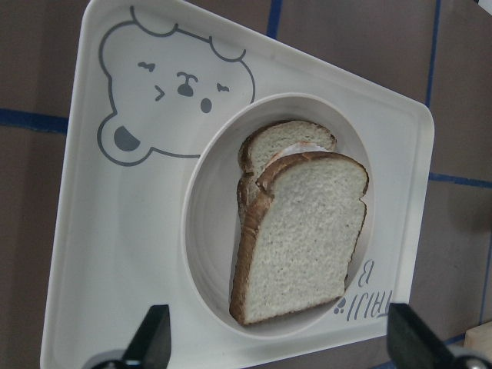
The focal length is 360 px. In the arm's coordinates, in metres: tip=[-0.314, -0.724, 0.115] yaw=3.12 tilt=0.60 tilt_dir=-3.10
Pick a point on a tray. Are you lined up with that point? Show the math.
Tray: at (166, 69)
Where the gripper would land if it went straight down: (173, 256)
Offset right in the picture ≈ -0.004 m
Offset up in the picture ≈ 0.130 m
Picture right, in the arm's axes = (cos(yaw), sin(yaw)) = (cos(3.12), sin(3.12)) = (-1.000, 0.022)
Picture up, in the arm's axes = (-sin(yaw), cos(yaw)) = (-0.022, -1.000)
Move = offset right * picture right + offset up * picture up = -0.004 * (-1.000, 0.022) + 0.130 * (-0.022, -1.000) = (0.001, -0.130) m
Goal = tip + move = (-0.314, -0.724) + (0.001, -0.130) = (-0.313, -0.854) m
Distance to move = sqrt(0.001^2 + (-0.130)^2) = 0.130 m
Lined up (within 0.02 m)? 0.130 >= 0.02, so no
